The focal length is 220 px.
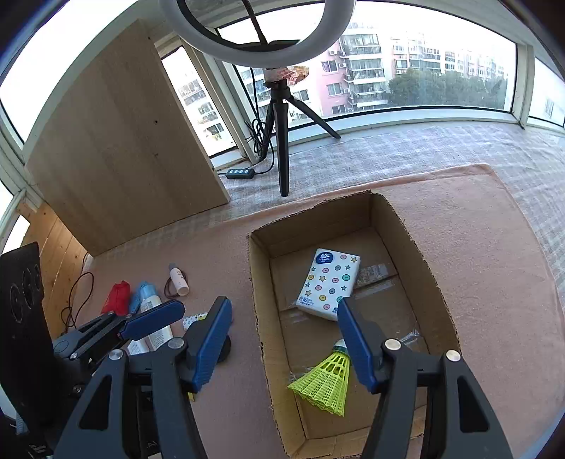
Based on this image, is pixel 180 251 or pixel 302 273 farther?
pixel 180 251

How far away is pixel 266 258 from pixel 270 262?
0.011 m

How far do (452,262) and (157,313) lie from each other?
329 millimetres

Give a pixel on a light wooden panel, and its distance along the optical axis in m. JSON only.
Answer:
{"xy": [124, 148], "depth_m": 0.297}

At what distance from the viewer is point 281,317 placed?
252mm

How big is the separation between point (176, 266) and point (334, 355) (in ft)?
0.948

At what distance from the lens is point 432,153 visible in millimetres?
325

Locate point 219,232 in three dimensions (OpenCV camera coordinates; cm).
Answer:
(-11.2, -2.1, 36.6)

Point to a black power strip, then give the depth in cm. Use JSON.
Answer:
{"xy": [240, 173], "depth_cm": 43.1}

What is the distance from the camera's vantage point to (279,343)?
0.222 metres

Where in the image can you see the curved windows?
(424, 71)

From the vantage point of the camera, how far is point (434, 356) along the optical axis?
0.215ft

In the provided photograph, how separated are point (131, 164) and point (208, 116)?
0.647 feet

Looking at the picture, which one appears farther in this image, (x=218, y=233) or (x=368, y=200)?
(x=218, y=233)

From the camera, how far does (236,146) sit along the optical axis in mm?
470

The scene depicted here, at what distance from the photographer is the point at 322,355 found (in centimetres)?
21.5

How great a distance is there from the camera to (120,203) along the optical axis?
1.260ft

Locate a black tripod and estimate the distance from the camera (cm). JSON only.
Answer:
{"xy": [281, 141], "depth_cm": 32.2}

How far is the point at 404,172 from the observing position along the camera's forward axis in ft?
1.055

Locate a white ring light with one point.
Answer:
[258,35]

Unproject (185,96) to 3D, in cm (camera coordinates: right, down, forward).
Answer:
(-21.3, -32.2, 35.8)

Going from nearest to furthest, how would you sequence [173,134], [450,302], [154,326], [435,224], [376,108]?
[154,326] → [450,302] → [435,224] → [173,134] → [376,108]
